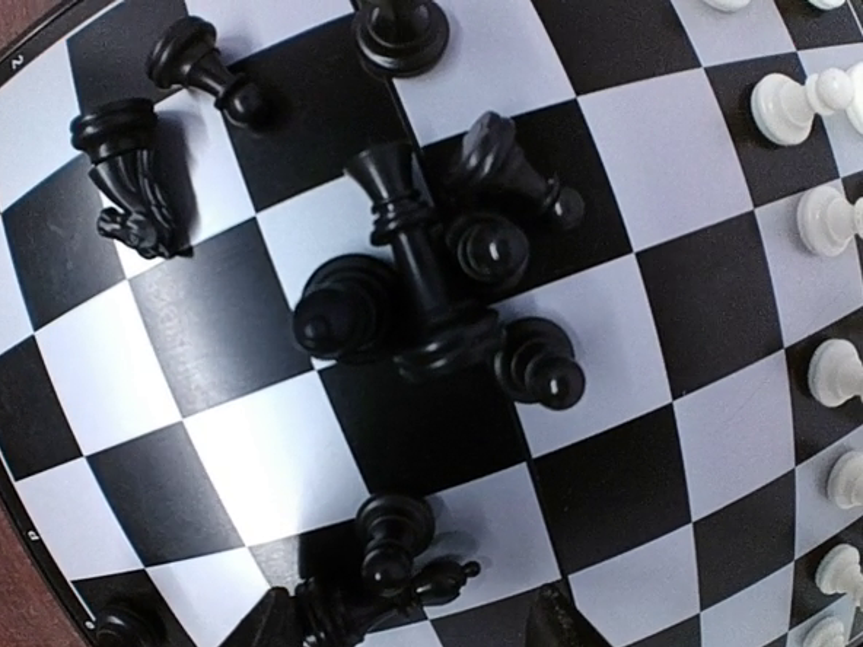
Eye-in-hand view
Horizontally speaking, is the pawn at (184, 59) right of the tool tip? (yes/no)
no
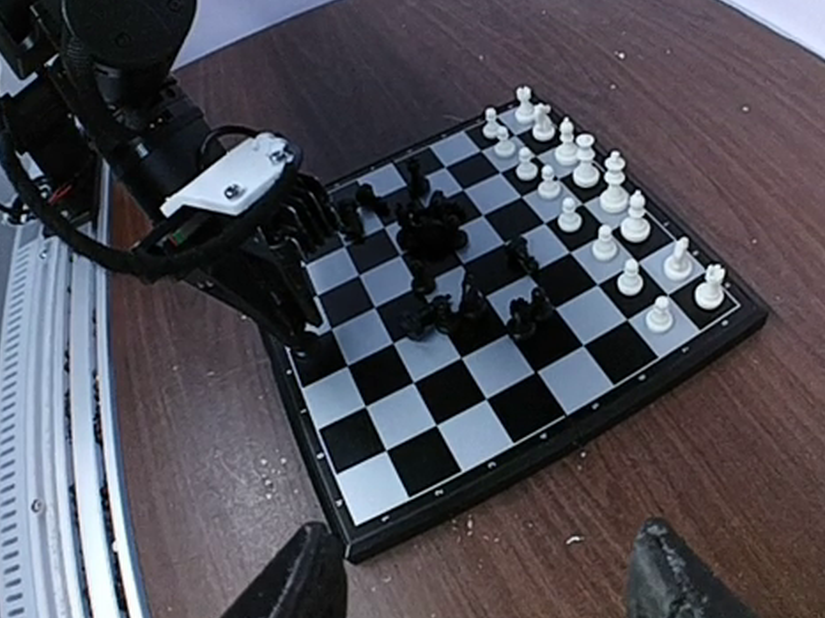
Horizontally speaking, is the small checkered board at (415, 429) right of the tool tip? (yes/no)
no
